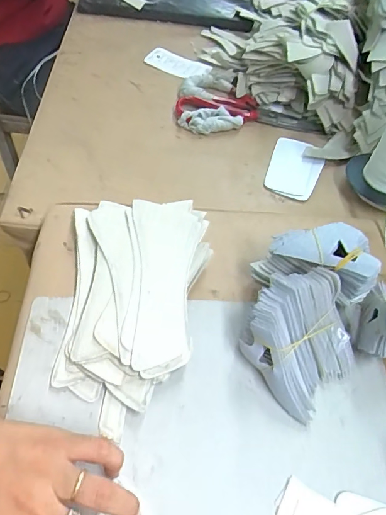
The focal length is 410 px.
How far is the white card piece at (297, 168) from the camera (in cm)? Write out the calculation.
Endpoints: (304, 142), (284, 197)
Physical span ≈ 7.6 cm
Span in the image = √((304 − 284)² + (197 − 142)²) = 59 px
Depth = focal length × physical span / span in the image = 410 × 7.6 / 59 = 52.8 cm
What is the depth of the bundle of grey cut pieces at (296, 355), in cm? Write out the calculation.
Endpoints: (305, 273), (305, 425)
Physical span ≈ 12.2 cm
Span in the image = 425 − 273 = 152 px
Depth = focal length × physical span / span in the image = 410 × 12.2 / 152 = 32.9 cm
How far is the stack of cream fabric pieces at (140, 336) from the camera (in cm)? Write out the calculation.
Endpoints: (150, 201), (115, 443)
Physical span ≈ 20.9 cm
Span in the image = √((150 − 115)² + (443 − 201)²) = 245 px
Depth = focal length × physical span / span in the image = 410 × 20.9 / 245 = 35.0 cm
